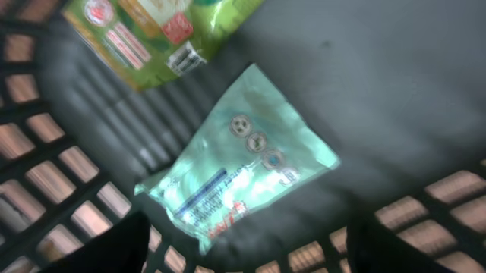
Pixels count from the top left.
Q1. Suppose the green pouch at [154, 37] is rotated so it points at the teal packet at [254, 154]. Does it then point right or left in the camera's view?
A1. Right

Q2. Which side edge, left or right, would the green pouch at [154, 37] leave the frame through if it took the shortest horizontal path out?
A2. Left

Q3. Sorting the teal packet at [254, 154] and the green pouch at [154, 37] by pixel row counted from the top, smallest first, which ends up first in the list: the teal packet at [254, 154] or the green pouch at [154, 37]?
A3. The green pouch

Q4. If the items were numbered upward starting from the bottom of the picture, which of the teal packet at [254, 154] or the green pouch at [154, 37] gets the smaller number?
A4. The teal packet

